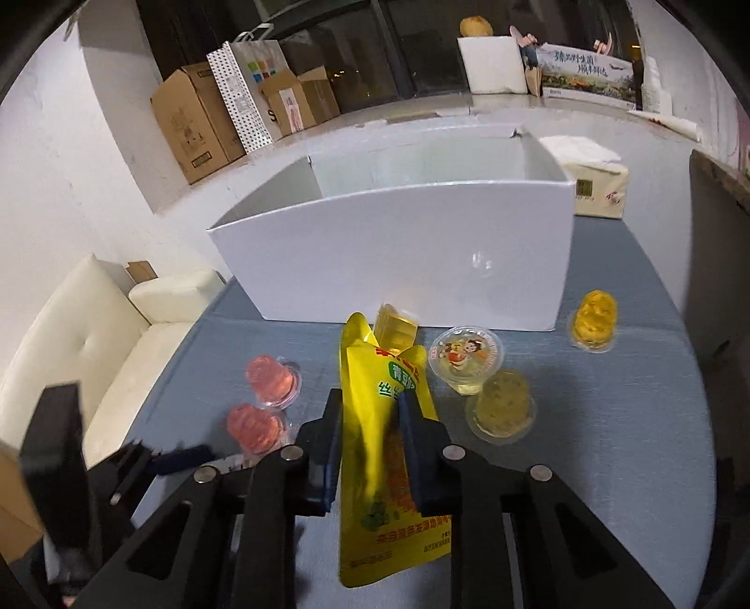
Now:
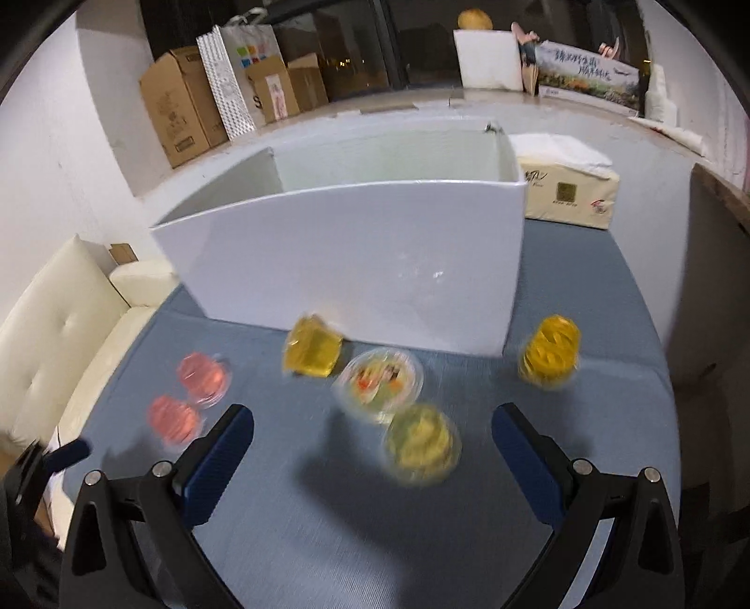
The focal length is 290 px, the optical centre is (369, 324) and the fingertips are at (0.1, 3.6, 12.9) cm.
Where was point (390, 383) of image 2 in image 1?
[476, 354]
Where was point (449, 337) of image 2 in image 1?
[511, 316]
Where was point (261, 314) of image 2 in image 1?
[322, 309]
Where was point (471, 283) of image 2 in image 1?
[531, 266]
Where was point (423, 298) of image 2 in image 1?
[483, 283]
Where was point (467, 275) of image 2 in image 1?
[528, 259]
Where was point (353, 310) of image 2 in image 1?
[421, 298]
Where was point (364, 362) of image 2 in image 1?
[447, 339]
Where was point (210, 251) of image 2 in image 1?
[270, 250]
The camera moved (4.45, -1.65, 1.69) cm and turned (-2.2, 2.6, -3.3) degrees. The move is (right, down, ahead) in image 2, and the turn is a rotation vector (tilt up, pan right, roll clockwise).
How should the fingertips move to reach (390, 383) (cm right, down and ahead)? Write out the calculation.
Same point in image 1: (476, 354)
Lens distortion: too large to triangulate
Estimated depth ≈ 15.2 cm
Right of the camera = (x - centre x) × depth / focal length = (390 - 369) × 15.2 / 290 = 1.1 cm
Down from the camera = (y - centre y) × depth / focal length = (383 - 324) × 15.2 / 290 = 3.1 cm
Offset = (right, down, depth) - fingertips = (1.1, 3.1, 15.2) - (0.1, 3.6, 12.9) = (1.0, -0.5, 2.3) cm
Would closing now pinch that exact spot? no
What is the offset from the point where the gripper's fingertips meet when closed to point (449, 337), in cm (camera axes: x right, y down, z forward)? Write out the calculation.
Same point in image 1: (511, 316)
Lens distortion: too large to triangulate
Estimated depth ≈ 18.0 cm
Right of the camera ≈ 5.1 cm
Down from the camera ≈ 0.9 cm
Offset = (right, down, depth) - fingertips = (5.1, 0.9, 18.0) - (0.1, 3.6, 12.9) = (5.0, -2.7, 5.1) cm
Would closing now pinch that exact spot? no
